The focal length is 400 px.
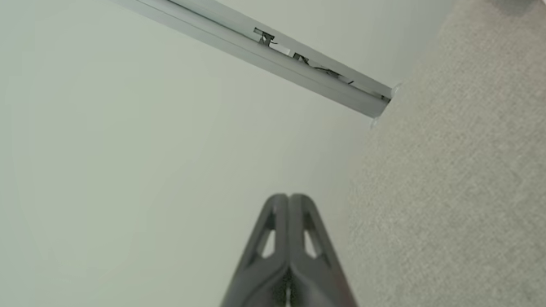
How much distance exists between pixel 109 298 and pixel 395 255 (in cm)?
98.8

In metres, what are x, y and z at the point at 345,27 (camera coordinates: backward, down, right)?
(-0.667, -0.209, 0.120)

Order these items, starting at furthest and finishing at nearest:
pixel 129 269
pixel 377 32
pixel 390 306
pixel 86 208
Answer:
1. pixel 129 269
2. pixel 86 208
3. pixel 377 32
4. pixel 390 306

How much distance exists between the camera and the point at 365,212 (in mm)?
353

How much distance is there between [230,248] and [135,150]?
316 millimetres

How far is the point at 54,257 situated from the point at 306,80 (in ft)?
2.470

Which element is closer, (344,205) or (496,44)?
(496,44)

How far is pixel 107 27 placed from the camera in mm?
686

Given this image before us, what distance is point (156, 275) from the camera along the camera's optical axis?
0.998 m

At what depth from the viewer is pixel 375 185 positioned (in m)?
0.358

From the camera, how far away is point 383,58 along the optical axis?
27.26 inches

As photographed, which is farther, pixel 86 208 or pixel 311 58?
pixel 86 208

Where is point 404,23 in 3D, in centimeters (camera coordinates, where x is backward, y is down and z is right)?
(-66.0, -21.6, 21.7)

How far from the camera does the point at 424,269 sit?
24.1 cm

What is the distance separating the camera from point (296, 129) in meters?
0.766

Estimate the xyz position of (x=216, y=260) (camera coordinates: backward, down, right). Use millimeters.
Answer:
(-957, 258, -139)

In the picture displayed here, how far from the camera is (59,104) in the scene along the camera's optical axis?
76.2 centimetres

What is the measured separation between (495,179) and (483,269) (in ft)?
0.171

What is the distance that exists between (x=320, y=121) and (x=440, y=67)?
418mm

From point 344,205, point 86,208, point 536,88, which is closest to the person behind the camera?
point 536,88

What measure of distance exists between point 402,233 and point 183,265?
793 millimetres

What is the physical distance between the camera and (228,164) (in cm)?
81.5

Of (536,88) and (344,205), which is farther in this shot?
(344,205)
